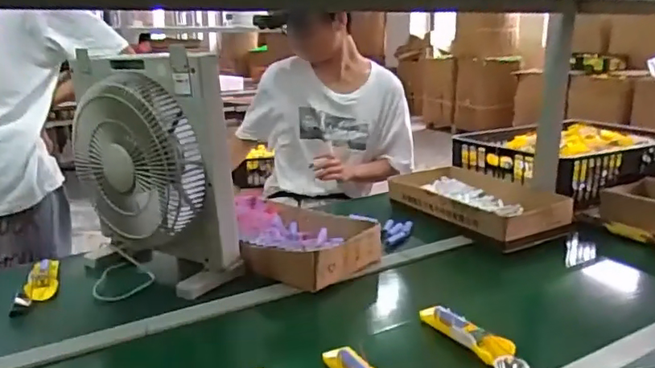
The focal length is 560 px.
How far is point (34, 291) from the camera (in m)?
1.004
